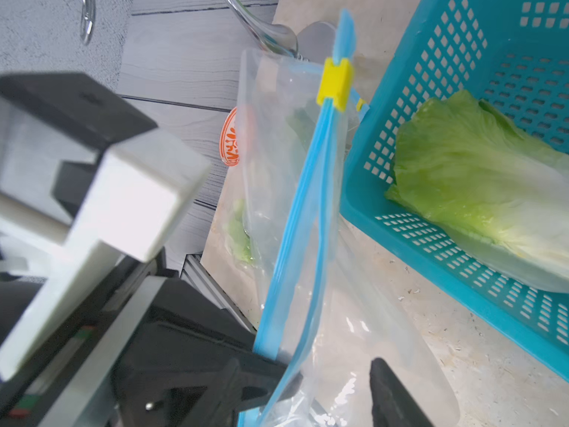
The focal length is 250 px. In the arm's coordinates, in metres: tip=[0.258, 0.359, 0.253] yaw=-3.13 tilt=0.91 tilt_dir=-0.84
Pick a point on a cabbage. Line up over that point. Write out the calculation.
Cabbage: pixel (529, 213)
Spot straight below the gripper: (448, 299)
Offset right in the picture ≈ 0.073 m
Offset up in the picture ≈ 0.068 m
Picture right, in the arm's axes = (cos(yaw), sin(yaw)) = (cos(-3.13), sin(-3.13)) = (-1.000, -0.012)
Picture up, in the arm's axes = (-sin(yaw), cos(yaw)) = (0.012, -1.000)
Move = offset right * picture right + offset up * picture up = 0.073 * (-1.000, -0.012) + 0.068 * (0.012, -1.000) = (-0.072, -0.069) m
Goal = tip + move = (0.258, 0.359) + (-0.072, -0.069) = (0.186, 0.290) m
Length of the move = sqrt((-0.072)^2 + (-0.069)^2) = 0.100 m
Lined up before moving (within 0.02 m)? 0.100 >= 0.02, so no
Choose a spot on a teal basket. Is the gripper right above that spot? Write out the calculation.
Teal basket: pixel (561, 51)
Spot straight below the gripper: (448, 299)
Offset right in the picture ≈ 0.112 m
Offset up in the picture ≈ 0.218 m
Picture right, in the arm's axes = (cos(yaw), sin(yaw)) = (cos(-3.13), sin(-3.13)) = (-1.000, -0.012)
Picture up, in the arm's axes = (-sin(yaw), cos(yaw)) = (0.012, -1.000)
Move = offset right * picture right + offset up * picture up = 0.112 * (-1.000, -0.012) + 0.218 * (0.012, -1.000) = (-0.109, -0.219) m
Goal = tip + move = (0.258, 0.359) + (-0.109, -0.219) = (0.149, 0.140) m
Length of the move = sqrt((-0.109)^2 + (-0.219)^2) = 0.245 m
Lined up (within 0.02 m)? 0.245 >= 0.02, so no
